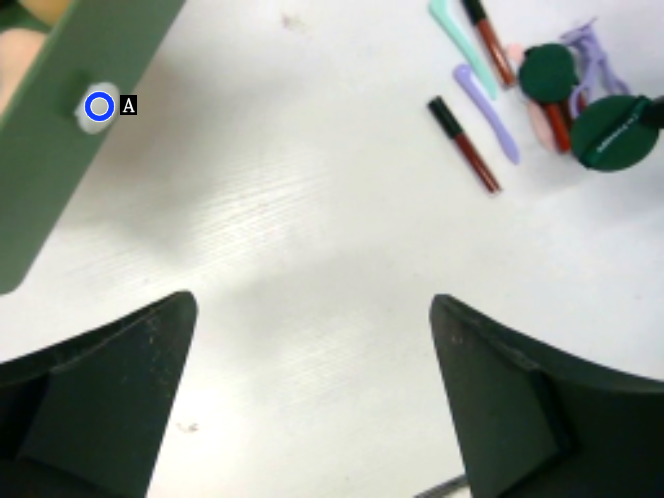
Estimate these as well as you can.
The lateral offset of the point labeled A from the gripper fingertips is 3 inches left.
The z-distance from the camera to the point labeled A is 6 inches.
